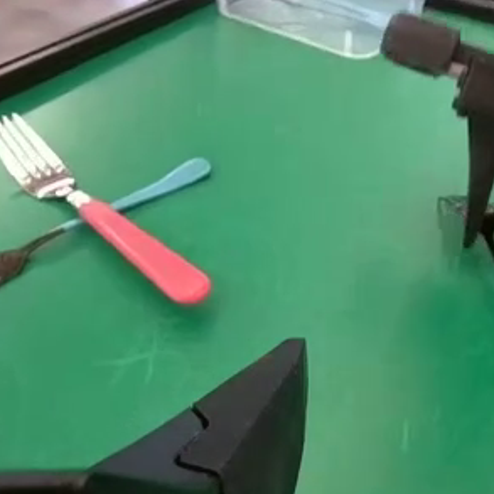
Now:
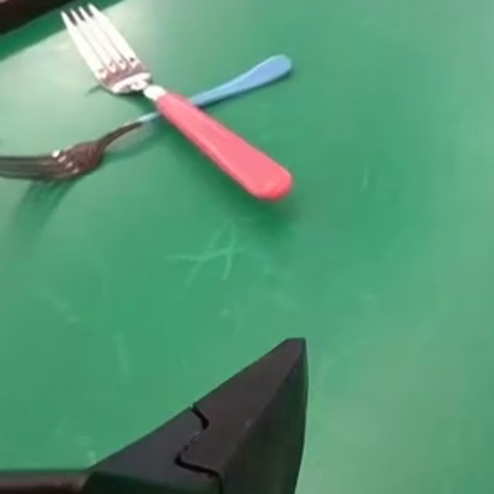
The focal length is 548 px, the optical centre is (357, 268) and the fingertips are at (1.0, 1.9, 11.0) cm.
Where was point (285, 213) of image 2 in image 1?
[206, 317]
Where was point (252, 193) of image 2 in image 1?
[172, 298]
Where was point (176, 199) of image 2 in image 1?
[98, 304]
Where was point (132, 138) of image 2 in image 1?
[54, 245]
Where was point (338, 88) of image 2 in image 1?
[252, 190]
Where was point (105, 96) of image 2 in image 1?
[28, 201]
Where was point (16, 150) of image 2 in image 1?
out of view
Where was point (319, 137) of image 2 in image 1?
[236, 239]
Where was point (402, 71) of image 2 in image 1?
[311, 173]
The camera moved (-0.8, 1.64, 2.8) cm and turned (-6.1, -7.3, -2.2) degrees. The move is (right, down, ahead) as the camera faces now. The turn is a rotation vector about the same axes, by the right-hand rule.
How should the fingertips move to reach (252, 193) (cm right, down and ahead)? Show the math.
In image 1: (172, 298)
Lens distortion: small
With the camera's turn undone = (172, 298) rotated by (6.1, 7.3, 2.2) degrees = (247, 234)
Parallax in y = 234 - 193 = 41 px
Pixels from centre = 234 - 268 = -34 px
Depth = (focal length · move down - pixels from centre · move ahead) / parallax = (548 · 1.64 - (-34) · 2.8) / 41 = (898.72 - (-95.2)) / 41 = 993.92 / 41 = 24.2 cm
Right of the camera = (x - centre x) · depth / focal length = (252 - 357) · 24.2 / 548 = -4.6 cm
Down from the camera = (y - centre y) · depth / focal length = (193 - 268) · 24.2 / 548 = -3.3 cm
Offset = (right, down, depth) - fingertips = (-4.6, -3.3, 24.2) - (1.0, 1.9, 11.0) = (-5.6, -5.2, 13.2) cm
Is that point where the fingertips would close? no
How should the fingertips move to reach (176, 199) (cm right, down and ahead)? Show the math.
In image 1: (98, 304)
Lens distortion: small
With the camera's turn undone = (98, 304) rotated by (6.1, 7.3, 2.2) degrees = (179, 237)
Parallax in y = 237 - 199 = 38 px
Pixels from centre = 237 - 268 = -31 px
Depth = (focal length · move down - pixels from centre · move ahead) / parallax = (548 · 1.64 - (-31) · 2.8) / 38 = (898.72 - (-86.8)) / 38 = 985.52 / 38 = 25.9 cm
Right of the camera = (x - centre x) · depth / focal length = (176 - 357) · 25.9 / 548 = -8.6 cm
Down from the camera = (y - centre y) · depth / focal length = (199 - 268) · 25.9 / 548 = -3.3 cm
Offset = (right, down, depth) - fingertips = (-8.6, -3.3, 25.9) - (1.0, 1.9, 11.0) = (-9.6, -5.2, 14.9) cm
Is that point where the fingertips would close? no
